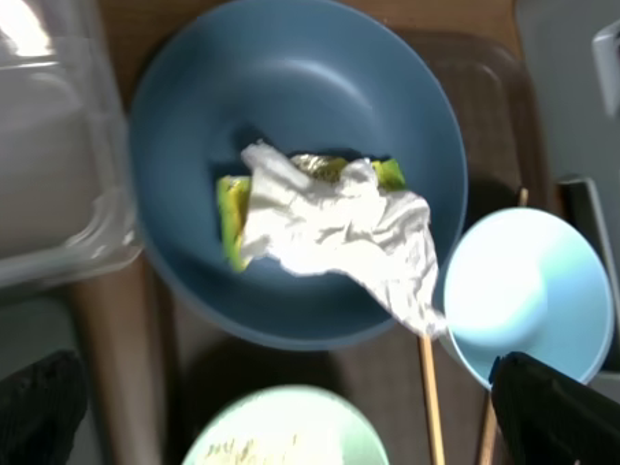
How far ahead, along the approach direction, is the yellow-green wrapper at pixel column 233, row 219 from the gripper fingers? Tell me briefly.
16.0 cm or so.
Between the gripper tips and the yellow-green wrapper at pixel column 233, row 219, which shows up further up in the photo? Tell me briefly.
The yellow-green wrapper at pixel column 233, row 219 is further up in the photo.
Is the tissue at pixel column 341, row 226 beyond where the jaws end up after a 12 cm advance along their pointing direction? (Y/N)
Y.
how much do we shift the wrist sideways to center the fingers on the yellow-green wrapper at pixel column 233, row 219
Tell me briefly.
Should be 3.1 cm to the left.
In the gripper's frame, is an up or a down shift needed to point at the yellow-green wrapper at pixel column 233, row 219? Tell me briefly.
Shift down.
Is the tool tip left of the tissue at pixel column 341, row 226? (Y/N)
Y.
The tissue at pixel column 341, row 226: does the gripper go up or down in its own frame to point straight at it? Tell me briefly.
It's down.
